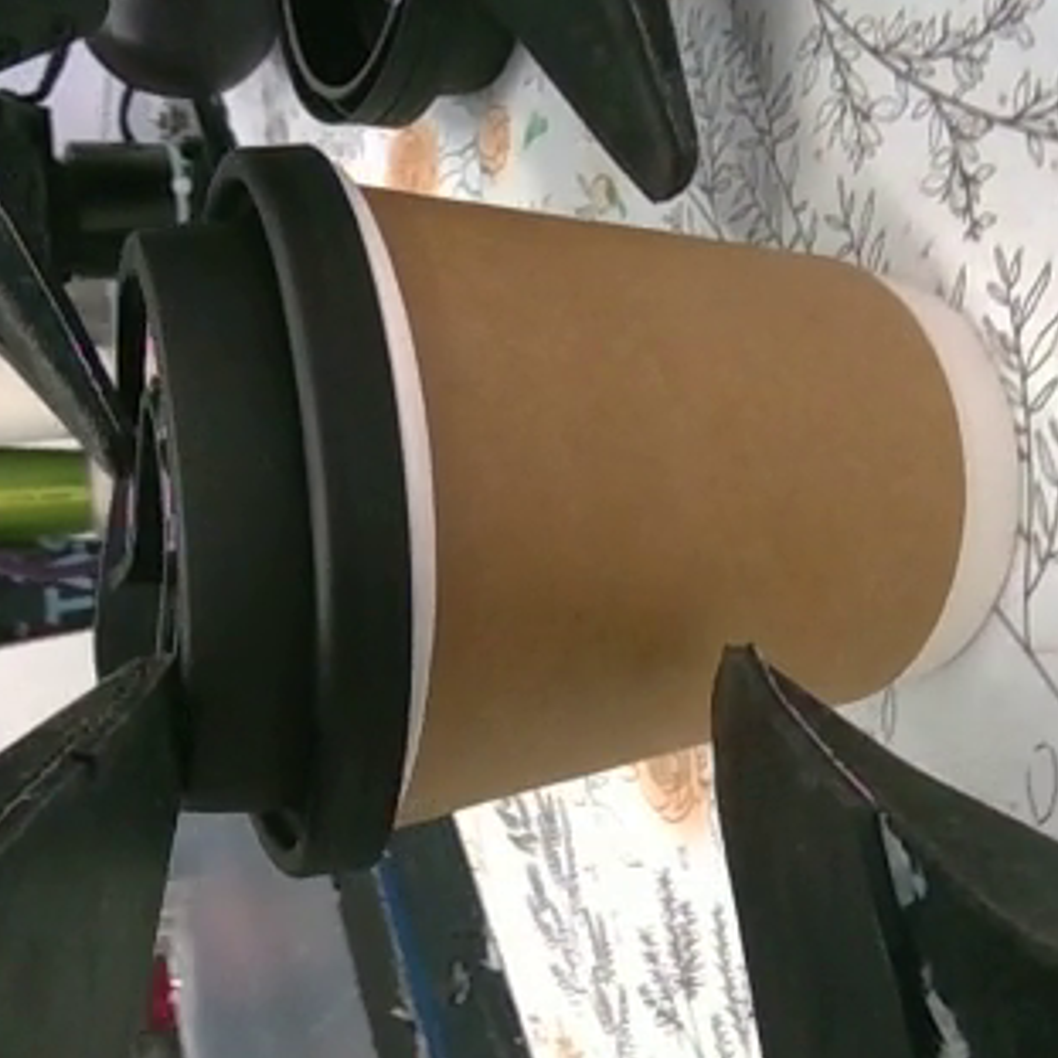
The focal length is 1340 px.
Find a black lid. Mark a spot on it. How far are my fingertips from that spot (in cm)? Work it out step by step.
Where the fingertips would meet: at (455, 687), depth ≈ 14.9 cm
Black lid: at (273, 457), depth ≈ 13.3 cm
Forward = object depth - fingertip depth = 13.3 - 14.9 = -1.6 cm
Right of the fingertips ≈ -1.8 cm
Down from the fingertips ≈ -2.5 cm
Total distance = √(forward² + right² + down²) = √((-1.6)² + (-1.8)² + (-2.5)²) = 3.5 cm
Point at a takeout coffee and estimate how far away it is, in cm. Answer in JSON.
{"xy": [508, 464], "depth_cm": 13.9}
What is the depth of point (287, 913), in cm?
56.9
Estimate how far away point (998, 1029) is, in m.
0.073
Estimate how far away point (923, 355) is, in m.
0.176
